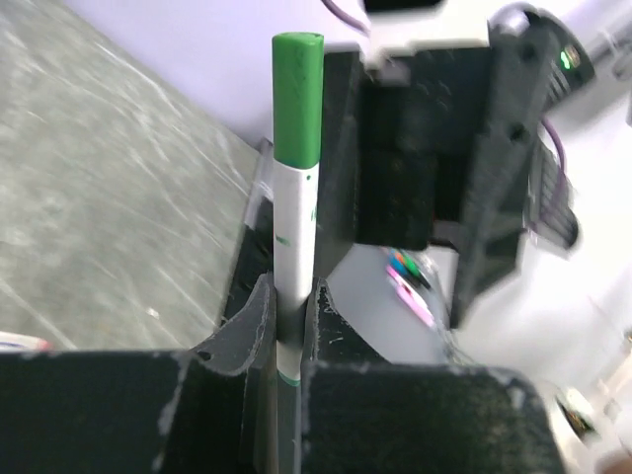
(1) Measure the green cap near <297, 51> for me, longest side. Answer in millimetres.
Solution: 31 millimetres.
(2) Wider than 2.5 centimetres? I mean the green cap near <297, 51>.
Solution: No.
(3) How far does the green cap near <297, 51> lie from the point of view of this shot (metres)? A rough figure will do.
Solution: 0.08 metres.
